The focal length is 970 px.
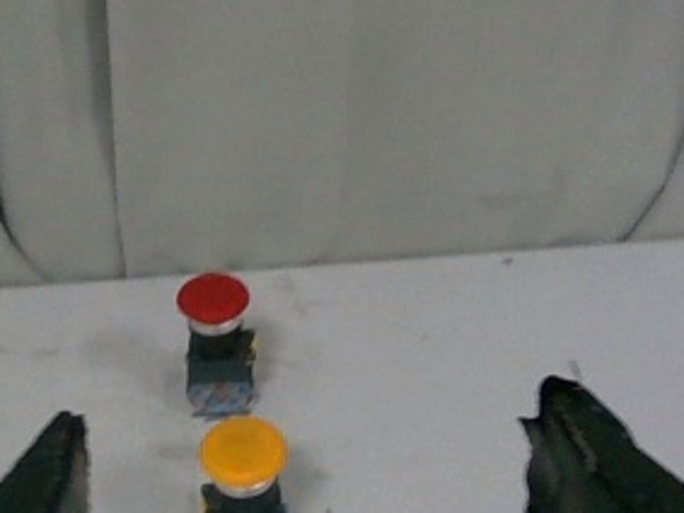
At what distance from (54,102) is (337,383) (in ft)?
0.729

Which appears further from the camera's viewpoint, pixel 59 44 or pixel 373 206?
pixel 373 206

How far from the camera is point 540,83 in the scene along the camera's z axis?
0.554m

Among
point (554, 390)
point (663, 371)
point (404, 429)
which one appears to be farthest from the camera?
point (663, 371)

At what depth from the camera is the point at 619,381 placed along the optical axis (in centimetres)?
55.9

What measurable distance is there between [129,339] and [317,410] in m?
0.125

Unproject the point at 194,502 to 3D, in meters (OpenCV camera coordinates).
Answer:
(-0.074, 0.122, 0.481)

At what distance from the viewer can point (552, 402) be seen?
0.330 feet

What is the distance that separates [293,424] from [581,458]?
43.9 cm

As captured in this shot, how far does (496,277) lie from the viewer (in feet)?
2.067

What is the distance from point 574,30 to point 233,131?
0.191m

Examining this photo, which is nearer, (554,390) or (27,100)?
(554,390)

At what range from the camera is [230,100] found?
20.76 inches

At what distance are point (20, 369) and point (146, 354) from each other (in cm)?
7.5

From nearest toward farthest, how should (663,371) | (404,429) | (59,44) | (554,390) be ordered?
(554,390) < (59,44) < (404,429) < (663,371)

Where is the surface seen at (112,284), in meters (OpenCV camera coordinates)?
(-0.149, 0.018, 0.615)

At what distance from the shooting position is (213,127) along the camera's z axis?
0.537m

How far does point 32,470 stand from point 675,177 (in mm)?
581

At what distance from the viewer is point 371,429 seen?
1.719 feet

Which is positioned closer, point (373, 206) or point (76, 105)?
point (76, 105)

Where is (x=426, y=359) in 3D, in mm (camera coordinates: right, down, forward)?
(46, 58, 568)

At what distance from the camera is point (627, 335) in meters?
0.590

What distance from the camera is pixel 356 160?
57.3 cm
